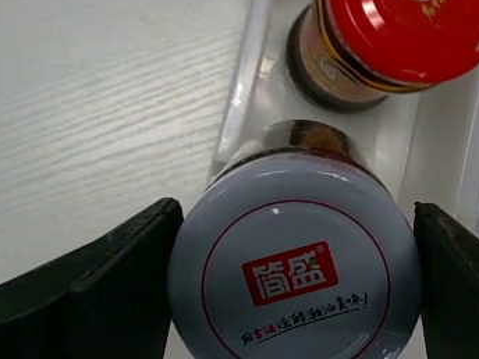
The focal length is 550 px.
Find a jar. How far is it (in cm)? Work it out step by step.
Location: (295, 278)
Endpoints: (188, 346), (393, 203)
Apparent size = sqrt((393 - 188)^2 + (346 - 203)^2) = 250 px
Real size ≈ 5.6 cm
Distance = focal length * real size / apparent size = 550 * 5.6 / 250 = 12.3 cm
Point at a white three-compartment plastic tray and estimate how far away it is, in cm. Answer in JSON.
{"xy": [435, 144], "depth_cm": 28.6}
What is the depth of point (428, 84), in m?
0.189
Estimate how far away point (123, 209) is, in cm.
29.9
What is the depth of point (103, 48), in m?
0.299
